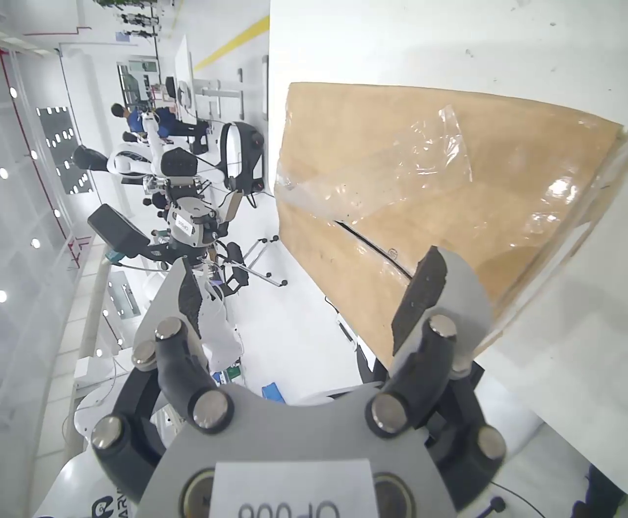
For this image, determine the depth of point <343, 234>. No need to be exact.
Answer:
That's 10 in.
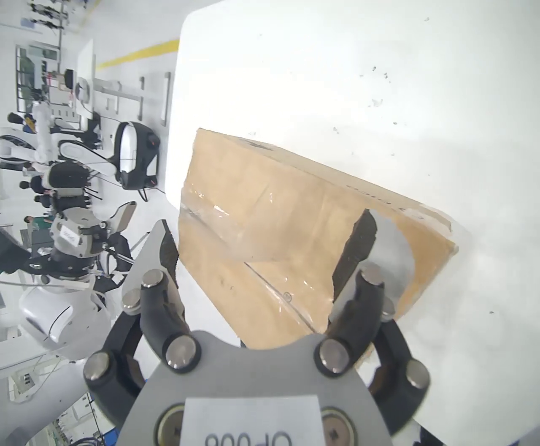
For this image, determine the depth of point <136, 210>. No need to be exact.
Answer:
That's 108 in.
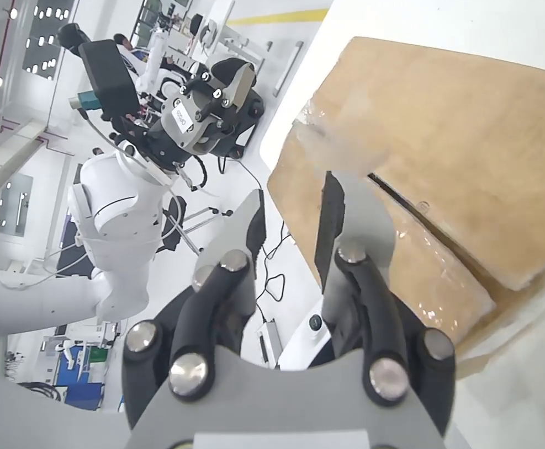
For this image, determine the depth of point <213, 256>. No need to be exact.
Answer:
That's 4 in.
